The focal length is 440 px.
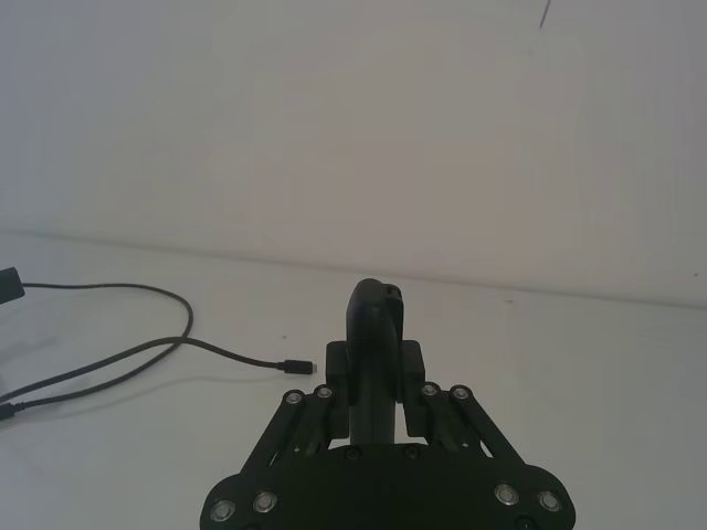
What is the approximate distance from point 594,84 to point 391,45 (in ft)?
0.715

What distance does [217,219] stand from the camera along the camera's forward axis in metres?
0.623

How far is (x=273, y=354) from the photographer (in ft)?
1.425

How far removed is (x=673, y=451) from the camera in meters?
0.357

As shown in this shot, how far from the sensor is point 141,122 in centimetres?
57.1

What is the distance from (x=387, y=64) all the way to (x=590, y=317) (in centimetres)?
37.5

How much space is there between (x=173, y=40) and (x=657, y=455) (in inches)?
25.40

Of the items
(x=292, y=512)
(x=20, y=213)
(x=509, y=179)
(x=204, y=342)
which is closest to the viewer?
(x=292, y=512)

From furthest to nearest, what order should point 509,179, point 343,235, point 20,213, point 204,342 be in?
point 20,213
point 343,235
point 509,179
point 204,342

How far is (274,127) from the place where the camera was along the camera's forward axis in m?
0.542

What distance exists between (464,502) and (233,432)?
11.81 inches

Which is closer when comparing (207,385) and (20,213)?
(207,385)

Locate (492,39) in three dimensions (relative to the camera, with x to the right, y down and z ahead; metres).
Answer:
(0.142, -0.235, 0.447)

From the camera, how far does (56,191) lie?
0.651 m

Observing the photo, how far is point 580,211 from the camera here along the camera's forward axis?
1.703ft

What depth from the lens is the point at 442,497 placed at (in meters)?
0.098

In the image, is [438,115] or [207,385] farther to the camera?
[438,115]

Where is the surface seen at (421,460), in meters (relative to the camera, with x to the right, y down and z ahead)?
(0.017, 0.050, 0.109)

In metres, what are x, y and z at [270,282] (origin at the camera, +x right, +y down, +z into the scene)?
(-0.109, 0.022, 0.553)

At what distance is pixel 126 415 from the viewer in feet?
1.198

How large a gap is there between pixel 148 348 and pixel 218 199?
24.5 centimetres

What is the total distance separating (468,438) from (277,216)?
51.0 centimetres

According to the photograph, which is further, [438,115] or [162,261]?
[162,261]
